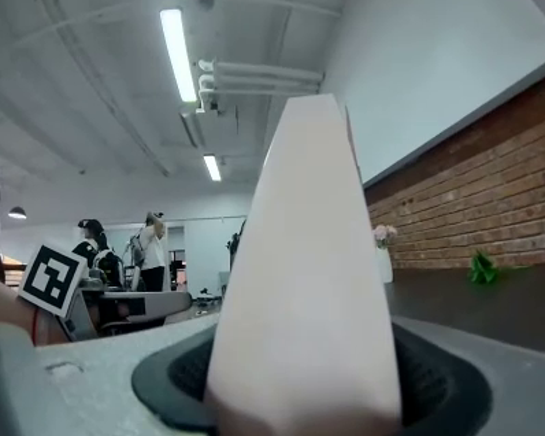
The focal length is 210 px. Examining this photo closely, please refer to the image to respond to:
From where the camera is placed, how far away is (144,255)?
289.5cm

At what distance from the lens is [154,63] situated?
7.322ft

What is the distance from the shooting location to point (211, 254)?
5464 millimetres

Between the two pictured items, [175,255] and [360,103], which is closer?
[360,103]

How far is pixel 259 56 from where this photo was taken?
7.334 feet

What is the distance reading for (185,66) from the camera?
1846 mm

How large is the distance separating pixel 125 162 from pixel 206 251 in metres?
3.15

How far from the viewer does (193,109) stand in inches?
99.04

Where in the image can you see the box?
(308, 269)

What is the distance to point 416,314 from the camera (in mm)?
475

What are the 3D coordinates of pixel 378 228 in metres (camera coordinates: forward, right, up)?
(1.021, 0.571, -0.060)

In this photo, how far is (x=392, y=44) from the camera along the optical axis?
928mm

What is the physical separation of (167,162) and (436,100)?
5655mm

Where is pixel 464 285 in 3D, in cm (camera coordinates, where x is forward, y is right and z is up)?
(55.1, 70.3, -26.7)

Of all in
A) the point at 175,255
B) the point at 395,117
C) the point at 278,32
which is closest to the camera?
the point at 395,117

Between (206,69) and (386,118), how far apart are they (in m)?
1.85

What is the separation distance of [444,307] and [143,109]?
4326mm
